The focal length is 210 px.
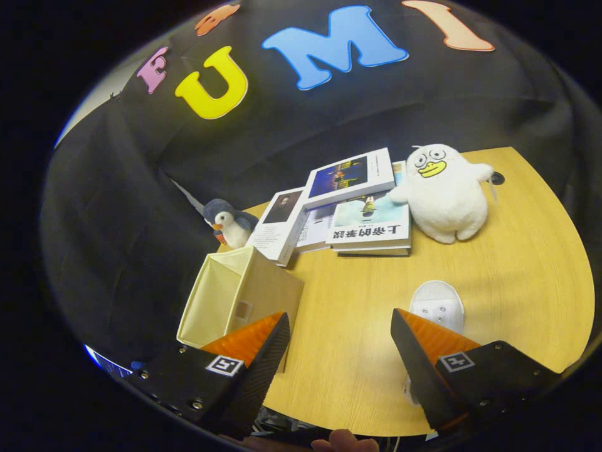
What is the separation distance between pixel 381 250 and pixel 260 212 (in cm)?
63.8

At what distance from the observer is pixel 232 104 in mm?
611

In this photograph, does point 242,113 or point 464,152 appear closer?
point 464,152

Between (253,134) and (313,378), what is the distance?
34.71 inches

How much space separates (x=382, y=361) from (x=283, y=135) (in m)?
0.80

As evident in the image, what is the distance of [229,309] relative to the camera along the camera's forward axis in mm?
499

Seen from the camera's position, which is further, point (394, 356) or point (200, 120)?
point (200, 120)

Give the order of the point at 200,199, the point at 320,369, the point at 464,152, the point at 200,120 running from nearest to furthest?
1. the point at 320,369
2. the point at 464,152
3. the point at 200,120
4. the point at 200,199

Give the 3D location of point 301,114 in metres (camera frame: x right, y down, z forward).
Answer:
(-0.018, -0.423, 0.594)

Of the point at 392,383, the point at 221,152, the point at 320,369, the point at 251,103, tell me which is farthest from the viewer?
the point at 221,152

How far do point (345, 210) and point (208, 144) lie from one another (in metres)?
0.74

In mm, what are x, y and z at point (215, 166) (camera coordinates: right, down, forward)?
(-430, -329, 915)

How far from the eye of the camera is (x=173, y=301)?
97.1 centimetres

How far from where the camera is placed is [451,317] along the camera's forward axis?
0.680ft

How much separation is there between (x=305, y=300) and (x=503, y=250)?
0.45 m

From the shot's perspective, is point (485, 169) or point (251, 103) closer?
point (485, 169)

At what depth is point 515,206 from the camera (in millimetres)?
262

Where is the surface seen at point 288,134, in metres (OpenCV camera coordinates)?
(-0.060, -0.377, 0.675)

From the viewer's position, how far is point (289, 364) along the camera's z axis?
36.0 centimetres

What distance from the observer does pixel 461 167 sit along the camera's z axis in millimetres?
252

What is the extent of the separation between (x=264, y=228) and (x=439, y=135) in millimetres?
646

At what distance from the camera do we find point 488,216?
0.984 ft

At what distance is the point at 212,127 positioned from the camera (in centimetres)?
72.4
